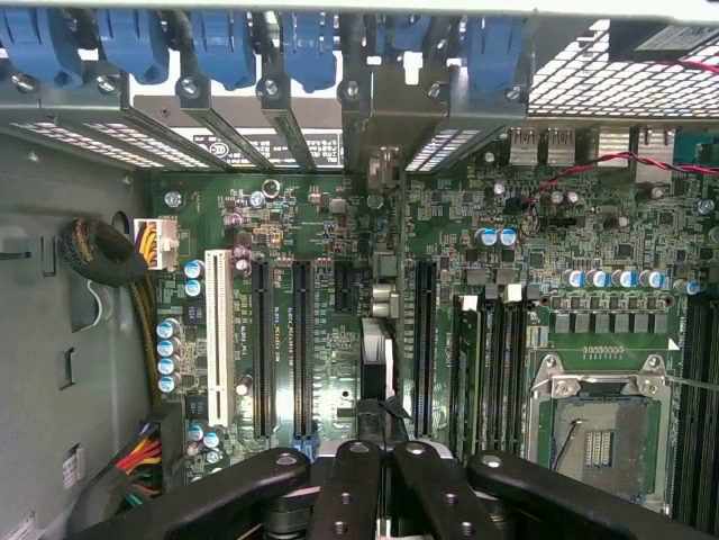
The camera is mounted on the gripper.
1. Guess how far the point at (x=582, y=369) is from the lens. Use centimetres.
23 cm
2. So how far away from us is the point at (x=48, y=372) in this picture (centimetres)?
16 cm
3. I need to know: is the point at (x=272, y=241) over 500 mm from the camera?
No
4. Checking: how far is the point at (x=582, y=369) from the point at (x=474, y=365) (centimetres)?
6 cm
